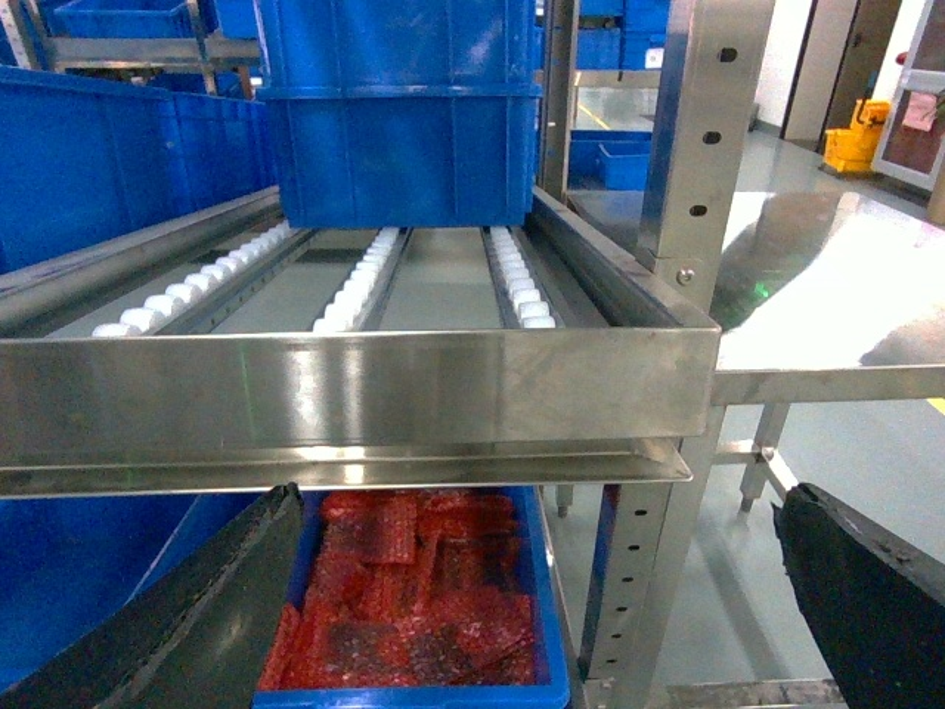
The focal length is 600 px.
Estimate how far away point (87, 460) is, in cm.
33.3
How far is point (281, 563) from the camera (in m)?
0.09
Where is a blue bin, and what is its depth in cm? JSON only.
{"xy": [86, 158], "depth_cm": 58.1}
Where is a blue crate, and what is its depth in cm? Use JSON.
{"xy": [415, 155], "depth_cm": 73.4}
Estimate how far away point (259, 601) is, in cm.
8.3
